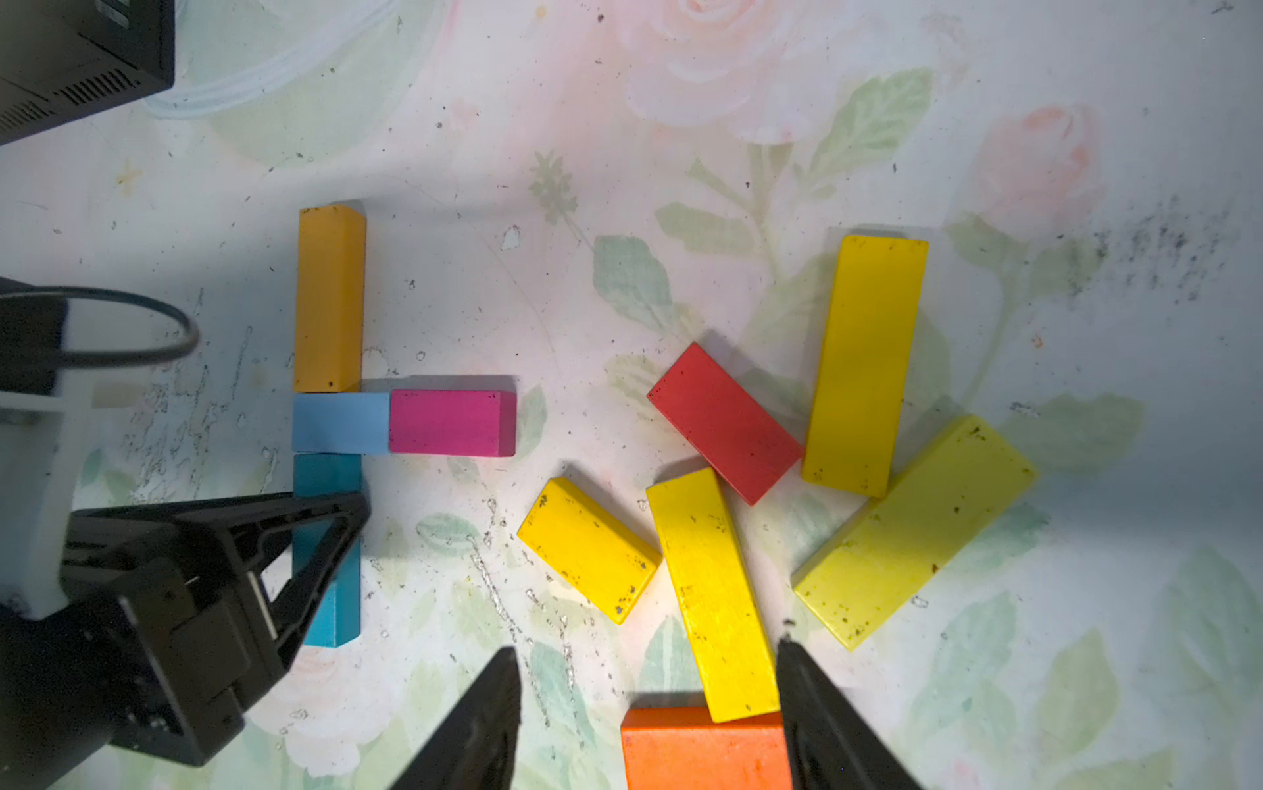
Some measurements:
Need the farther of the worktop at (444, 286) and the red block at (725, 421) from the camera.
The worktop.

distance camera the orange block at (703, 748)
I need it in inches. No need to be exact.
7in.

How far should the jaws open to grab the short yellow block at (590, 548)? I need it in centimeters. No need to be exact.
3cm.

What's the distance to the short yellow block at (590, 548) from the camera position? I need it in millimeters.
190mm.

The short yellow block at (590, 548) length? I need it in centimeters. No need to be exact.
6cm.

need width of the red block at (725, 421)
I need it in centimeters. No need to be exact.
3cm.

